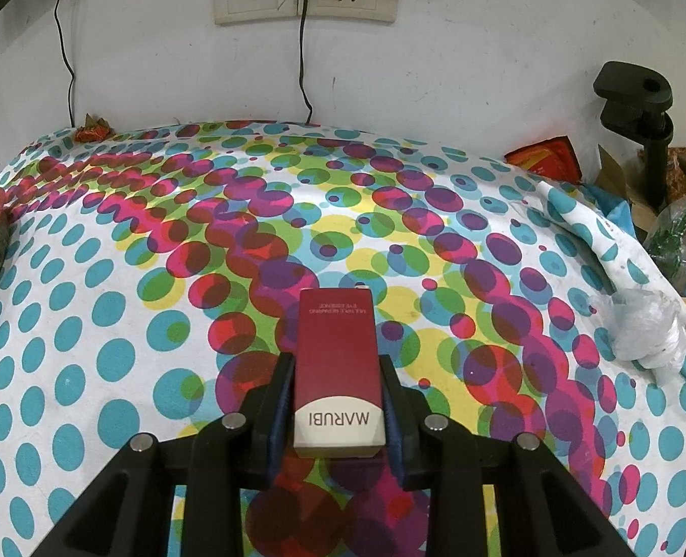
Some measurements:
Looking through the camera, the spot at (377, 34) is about 21 centimetres away.
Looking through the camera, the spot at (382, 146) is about 26 centimetres away.
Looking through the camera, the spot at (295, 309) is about 15 centimetres away.
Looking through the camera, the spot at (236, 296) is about 15 centimetres away.
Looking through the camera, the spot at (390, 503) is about 9 centimetres away.
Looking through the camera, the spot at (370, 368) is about 10 centimetres away.
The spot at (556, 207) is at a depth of 19 centimetres.
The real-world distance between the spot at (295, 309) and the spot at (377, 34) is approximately 24 centimetres.
